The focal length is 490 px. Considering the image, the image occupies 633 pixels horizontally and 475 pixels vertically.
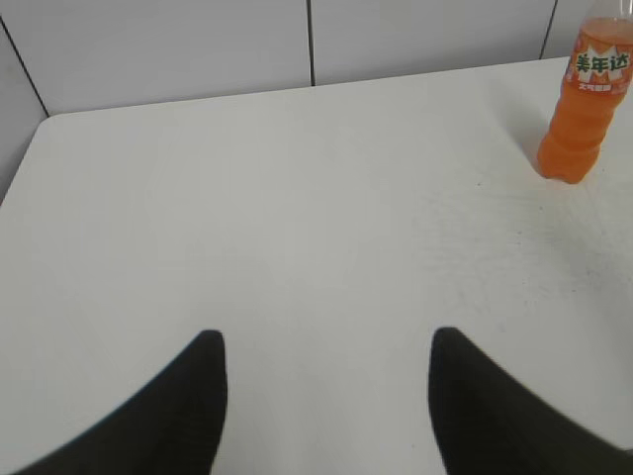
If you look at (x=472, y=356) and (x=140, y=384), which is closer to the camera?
(x=472, y=356)

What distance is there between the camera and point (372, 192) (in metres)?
0.553

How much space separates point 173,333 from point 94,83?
0.438 metres

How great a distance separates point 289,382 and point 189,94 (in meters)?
0.490

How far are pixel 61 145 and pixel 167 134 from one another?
0.460 ft

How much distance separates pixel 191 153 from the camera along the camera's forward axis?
2.064ft

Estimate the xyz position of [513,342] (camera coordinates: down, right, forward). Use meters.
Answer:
(0.101, 0.164, 0.408)

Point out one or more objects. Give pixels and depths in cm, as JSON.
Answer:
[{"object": "bottle", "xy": [584, 108], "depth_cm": 49.7}]

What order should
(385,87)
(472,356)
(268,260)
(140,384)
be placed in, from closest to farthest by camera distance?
(472,356) → (140,384) → (268,260) → (385,87)

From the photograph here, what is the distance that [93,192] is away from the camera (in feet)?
1.912

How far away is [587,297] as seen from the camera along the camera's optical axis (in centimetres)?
43.6

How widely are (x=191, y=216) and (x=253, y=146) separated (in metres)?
0.140

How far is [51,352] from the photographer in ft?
1.397

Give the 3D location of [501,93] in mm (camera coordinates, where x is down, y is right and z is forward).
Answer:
(-179, 260, 686)

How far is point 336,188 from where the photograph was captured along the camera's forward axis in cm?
56.3

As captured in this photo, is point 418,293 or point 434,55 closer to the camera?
point 418,293

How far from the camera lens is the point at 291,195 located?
0.559 m

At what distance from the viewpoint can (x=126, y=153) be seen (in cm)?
63.6
